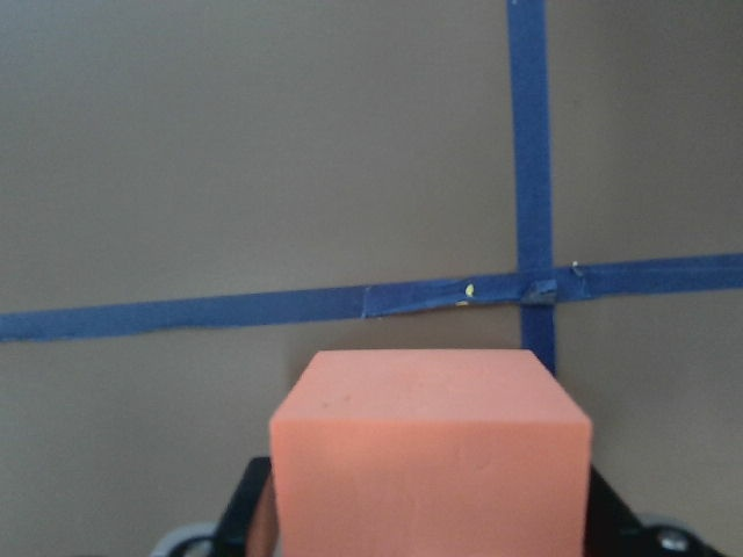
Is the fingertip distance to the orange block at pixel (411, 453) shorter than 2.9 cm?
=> no
